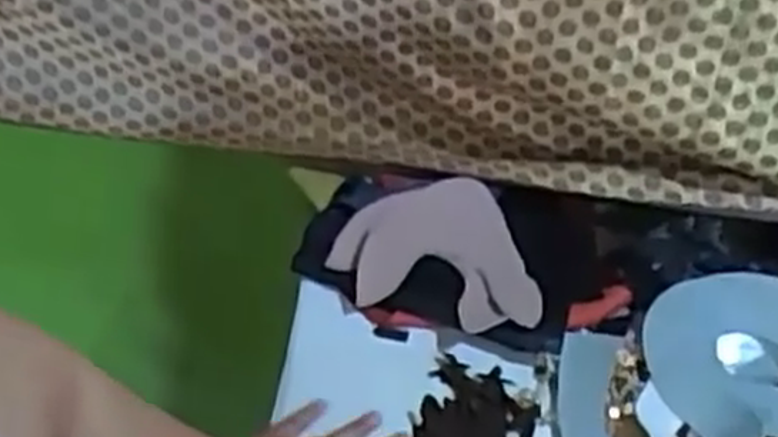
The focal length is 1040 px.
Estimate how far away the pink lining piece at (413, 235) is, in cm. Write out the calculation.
Endpoints: (324, 261), (523, 261)
True size ≈ 18.1 cm
Size in pixels = 523 - 324 = 199 px
Distance from the camera = focal length · true size / size in pixels = 1040 · 18.1 / 199 = 94.6 cm
